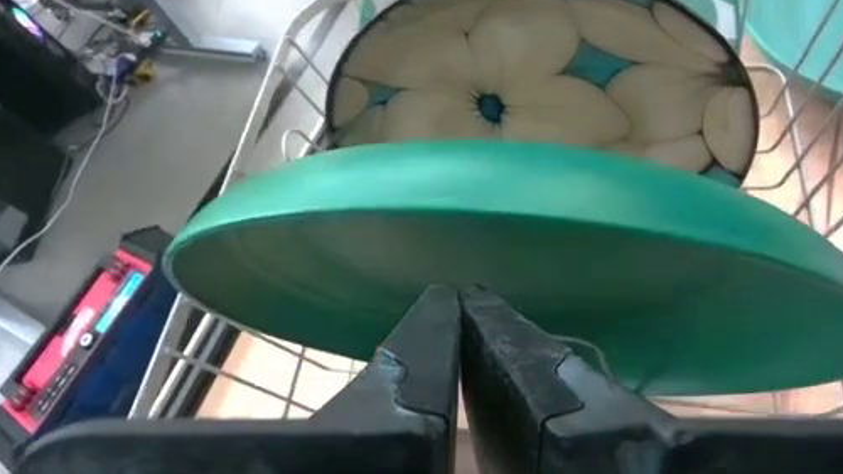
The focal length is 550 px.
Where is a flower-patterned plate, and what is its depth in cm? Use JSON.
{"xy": [543, 53], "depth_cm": 25.1}
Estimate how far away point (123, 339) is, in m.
1.118
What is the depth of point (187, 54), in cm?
225.7
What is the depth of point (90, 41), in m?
2.496
